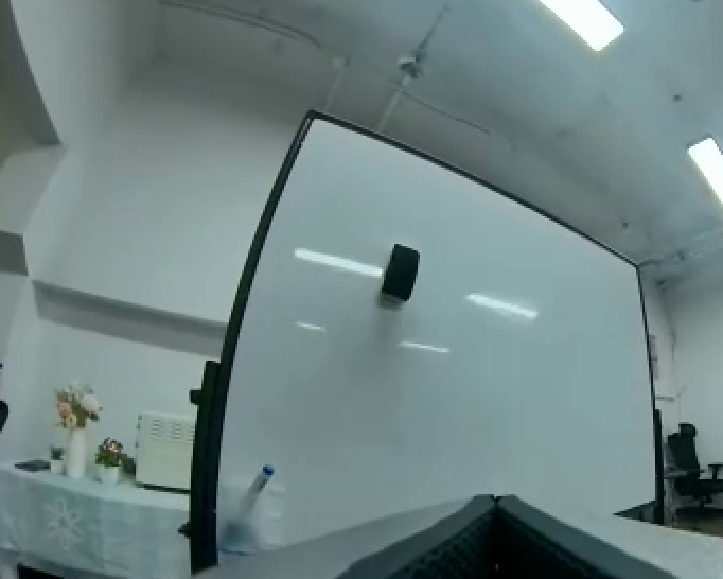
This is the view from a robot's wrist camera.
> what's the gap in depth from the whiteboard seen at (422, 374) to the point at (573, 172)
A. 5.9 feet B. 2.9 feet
A.
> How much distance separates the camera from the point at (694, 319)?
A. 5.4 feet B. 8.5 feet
B.
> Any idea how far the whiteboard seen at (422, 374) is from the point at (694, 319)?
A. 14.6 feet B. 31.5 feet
A.
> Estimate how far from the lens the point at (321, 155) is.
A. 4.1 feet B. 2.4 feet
B.
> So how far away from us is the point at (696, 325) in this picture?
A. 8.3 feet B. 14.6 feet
A.
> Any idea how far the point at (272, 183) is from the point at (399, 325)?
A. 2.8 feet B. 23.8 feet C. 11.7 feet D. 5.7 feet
D.
